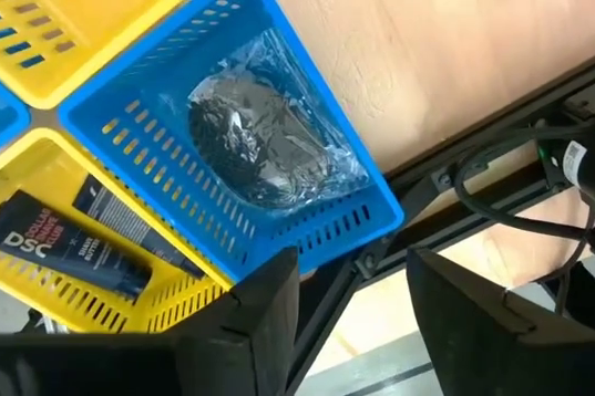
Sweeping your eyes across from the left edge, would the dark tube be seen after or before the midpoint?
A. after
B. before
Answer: B
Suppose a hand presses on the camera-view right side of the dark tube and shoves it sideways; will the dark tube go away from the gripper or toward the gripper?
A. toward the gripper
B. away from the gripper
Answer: B
